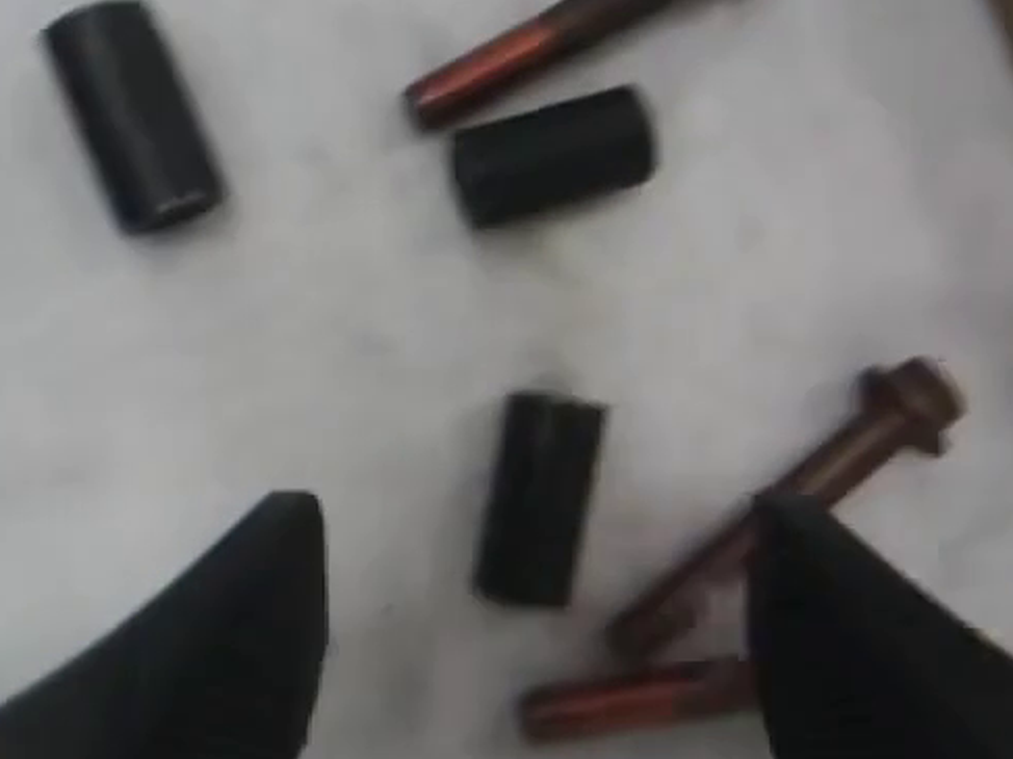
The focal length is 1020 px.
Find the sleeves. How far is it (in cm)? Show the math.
Pixel: (543, 493)
Opposite edges: (518, 605), (559, 395)
Size in the image = √((559 − 518)² + (605 − 395)²) = 214 px
True size ≈ 3.6 cm
Depth = focal length × true size / size in the image = 1020 × 3.6 / 214 = 17.2 cm
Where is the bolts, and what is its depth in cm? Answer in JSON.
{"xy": [589, 7], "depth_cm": 17.9}
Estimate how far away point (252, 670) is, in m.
0.091
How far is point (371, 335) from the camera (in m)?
0.179
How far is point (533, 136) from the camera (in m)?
0.172
